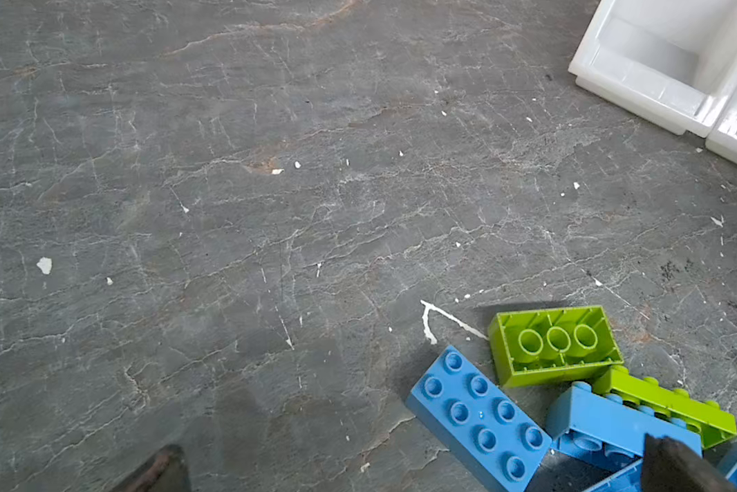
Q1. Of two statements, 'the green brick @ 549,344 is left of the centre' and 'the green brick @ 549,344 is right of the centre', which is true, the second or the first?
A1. the second

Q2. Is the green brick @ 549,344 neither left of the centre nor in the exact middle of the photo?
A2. yes

